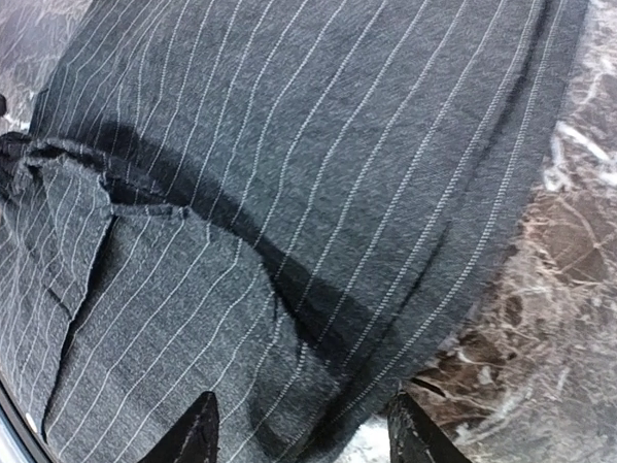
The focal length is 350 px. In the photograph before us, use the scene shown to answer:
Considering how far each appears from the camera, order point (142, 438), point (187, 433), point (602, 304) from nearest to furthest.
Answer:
point (187, 433), point (602, 304), point (142, 438)

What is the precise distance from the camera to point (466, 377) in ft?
0.35

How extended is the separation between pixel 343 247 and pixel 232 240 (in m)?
0.04

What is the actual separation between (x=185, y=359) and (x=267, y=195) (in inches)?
2.55

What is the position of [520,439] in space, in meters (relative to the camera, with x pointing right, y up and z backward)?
(0.079, -0.077, -0.099)

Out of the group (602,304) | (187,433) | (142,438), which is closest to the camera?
(187,433)

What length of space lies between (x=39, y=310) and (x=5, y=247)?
74 mm

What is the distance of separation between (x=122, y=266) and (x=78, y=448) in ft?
0.31

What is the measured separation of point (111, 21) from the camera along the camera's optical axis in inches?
6.44

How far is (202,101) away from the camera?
133mm

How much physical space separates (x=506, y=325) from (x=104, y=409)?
0.16 meters

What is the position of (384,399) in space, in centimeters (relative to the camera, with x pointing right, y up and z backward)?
(2.6, -5.8, -11.0)

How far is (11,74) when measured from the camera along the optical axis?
22.4cm

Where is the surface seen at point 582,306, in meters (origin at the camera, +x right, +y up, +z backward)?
(0.096, -0.026, -0.096)

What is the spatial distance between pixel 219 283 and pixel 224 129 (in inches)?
2.29

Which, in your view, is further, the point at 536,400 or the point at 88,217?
the point at 88,217

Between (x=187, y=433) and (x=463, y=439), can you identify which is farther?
(x=463, y=439)

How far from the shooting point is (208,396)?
86 mm

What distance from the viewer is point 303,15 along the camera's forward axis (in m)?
0.12

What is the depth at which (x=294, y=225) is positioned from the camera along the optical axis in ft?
0.39

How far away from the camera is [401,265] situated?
0.11m

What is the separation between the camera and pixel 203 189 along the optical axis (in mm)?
131
